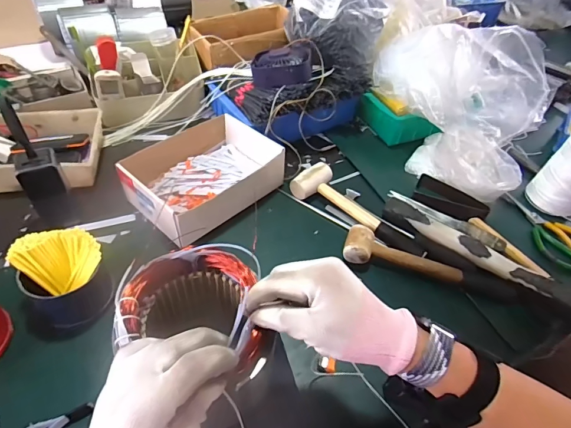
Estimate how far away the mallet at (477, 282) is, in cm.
59.5
